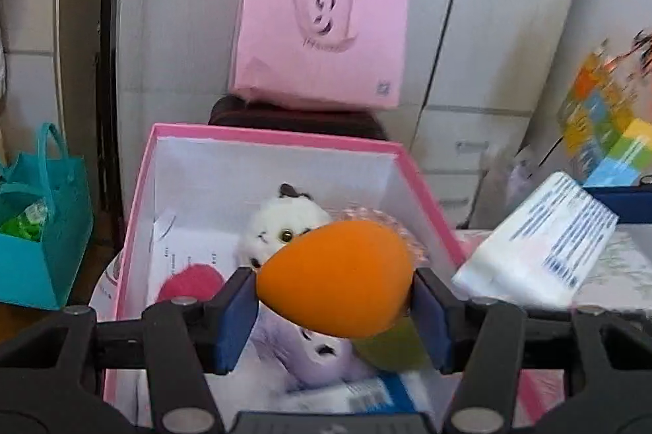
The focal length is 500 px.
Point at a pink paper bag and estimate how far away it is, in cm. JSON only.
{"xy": [318, 35], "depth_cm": 88.9}
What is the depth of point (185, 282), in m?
0.322
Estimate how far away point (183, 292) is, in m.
0.315
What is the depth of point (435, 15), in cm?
104.6
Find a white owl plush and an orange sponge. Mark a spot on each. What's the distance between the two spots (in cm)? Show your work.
White owl plush: at (285, 216), depth: about 36.4 cm
Orange sponge: at (344, 279), depth: about 13.9 cm
Offset in the image plane: about 3.7 cm
Depth offset = 36.4 - 13.9 = 22.5 cm
Total distance = sqrt(offset in the image plane^2 + depth offset^2) = sqrt(3.7^2 + 22.5^2) = 22.8 cm
